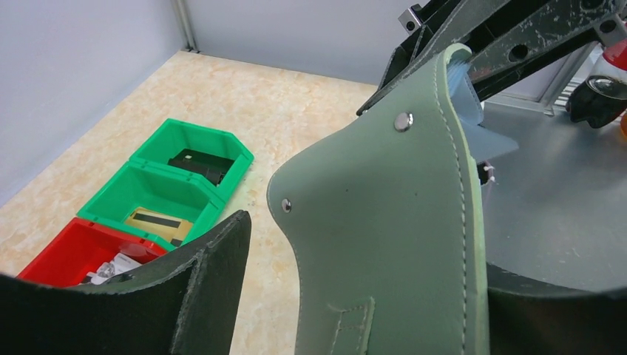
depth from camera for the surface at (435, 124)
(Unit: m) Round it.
0.10 m.

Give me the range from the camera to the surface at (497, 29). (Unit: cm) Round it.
16 cm.

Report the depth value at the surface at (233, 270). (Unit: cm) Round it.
12 cm.

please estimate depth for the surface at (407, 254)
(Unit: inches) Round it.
4 in.

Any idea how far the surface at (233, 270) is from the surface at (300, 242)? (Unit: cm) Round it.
3 cm.

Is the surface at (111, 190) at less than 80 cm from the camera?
Yes.

